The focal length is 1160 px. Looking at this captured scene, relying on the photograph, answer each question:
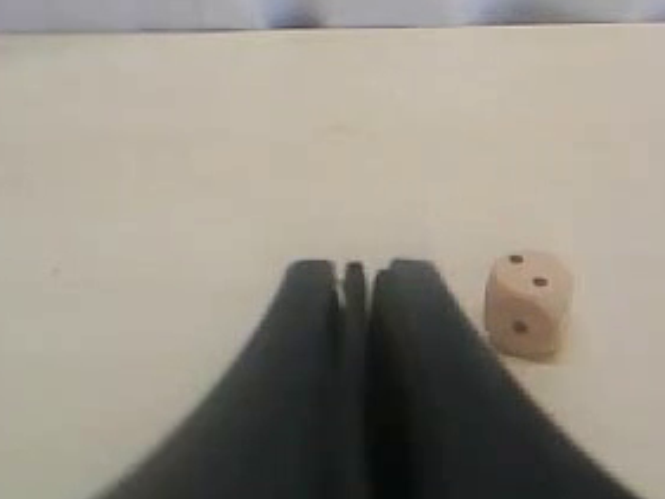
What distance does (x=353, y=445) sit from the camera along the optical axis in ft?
0.30

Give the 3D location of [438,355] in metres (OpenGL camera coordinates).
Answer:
(0.009, -0.008, -0.095)

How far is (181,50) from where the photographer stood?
66.8 centimetres

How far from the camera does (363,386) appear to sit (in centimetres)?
10.1

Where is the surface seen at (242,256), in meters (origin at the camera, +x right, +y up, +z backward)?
(-0.038, -0.003, -0.502)

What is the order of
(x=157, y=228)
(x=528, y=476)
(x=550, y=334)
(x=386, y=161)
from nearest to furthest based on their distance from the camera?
1. (x=528, y=476)
2. (x=550, y=334)
3. (x=157, y=228)
4. (x=386, y=161)

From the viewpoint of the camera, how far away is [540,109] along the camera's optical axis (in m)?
0.60

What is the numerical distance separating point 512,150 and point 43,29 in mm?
299

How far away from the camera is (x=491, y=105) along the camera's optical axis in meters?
0.60

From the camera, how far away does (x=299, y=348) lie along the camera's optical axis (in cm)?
9.6

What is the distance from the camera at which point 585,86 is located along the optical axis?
2.016 feet

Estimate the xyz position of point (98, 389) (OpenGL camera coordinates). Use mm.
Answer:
(-85, -50, -440)

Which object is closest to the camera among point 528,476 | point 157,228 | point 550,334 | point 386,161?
point 528,476

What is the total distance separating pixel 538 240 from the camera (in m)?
0.50

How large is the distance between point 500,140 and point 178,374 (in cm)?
21.4

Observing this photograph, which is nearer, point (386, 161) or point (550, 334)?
point (550, 334)

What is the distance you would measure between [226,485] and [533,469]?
0.79 inches

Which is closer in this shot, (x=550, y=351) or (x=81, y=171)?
(x=550, y=351)

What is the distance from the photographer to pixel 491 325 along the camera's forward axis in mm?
443

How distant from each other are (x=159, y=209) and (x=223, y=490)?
467 mm

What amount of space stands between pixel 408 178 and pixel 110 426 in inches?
7.55

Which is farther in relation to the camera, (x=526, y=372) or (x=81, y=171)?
(x=81, y=171)

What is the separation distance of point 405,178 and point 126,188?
13.1cm
